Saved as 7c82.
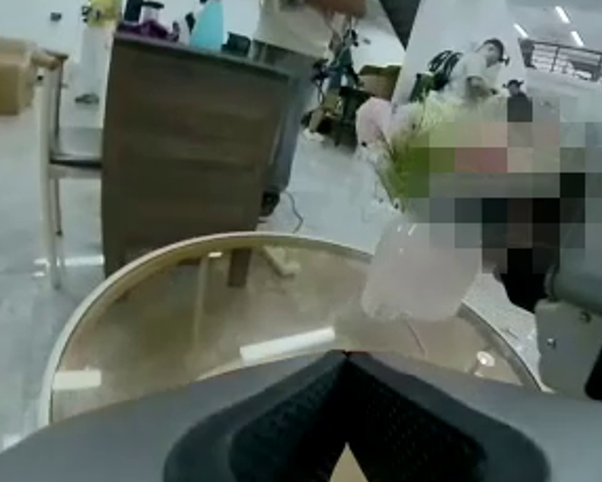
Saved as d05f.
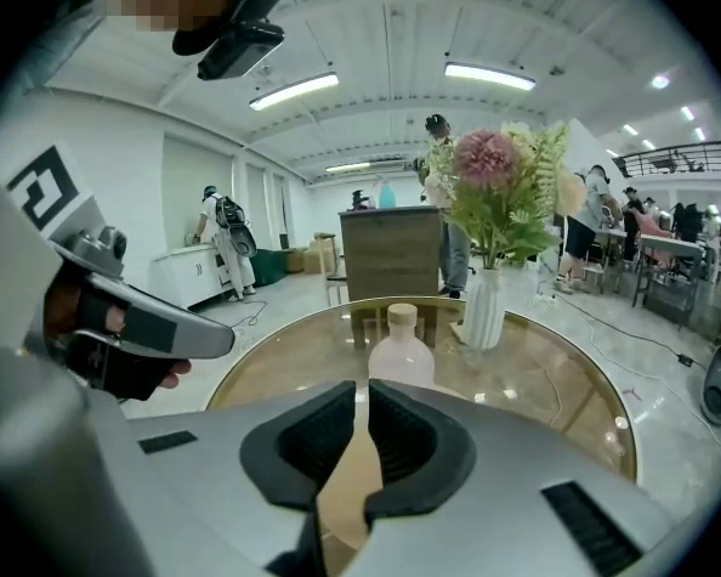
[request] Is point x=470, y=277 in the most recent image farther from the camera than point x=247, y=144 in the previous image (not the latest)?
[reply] yes
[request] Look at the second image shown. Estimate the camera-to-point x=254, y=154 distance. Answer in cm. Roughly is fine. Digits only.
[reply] 300
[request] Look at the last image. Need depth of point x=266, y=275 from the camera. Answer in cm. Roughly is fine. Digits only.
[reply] 293
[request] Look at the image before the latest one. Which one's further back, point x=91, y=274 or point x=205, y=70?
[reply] point x=91, y=274
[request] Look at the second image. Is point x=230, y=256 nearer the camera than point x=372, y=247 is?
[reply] no
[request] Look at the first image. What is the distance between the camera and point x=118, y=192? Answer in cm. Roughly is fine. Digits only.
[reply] 78
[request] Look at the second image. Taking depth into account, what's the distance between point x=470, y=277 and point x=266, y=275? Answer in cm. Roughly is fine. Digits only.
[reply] 318
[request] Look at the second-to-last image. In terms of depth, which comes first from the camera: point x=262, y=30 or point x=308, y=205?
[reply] point x=262, y=30
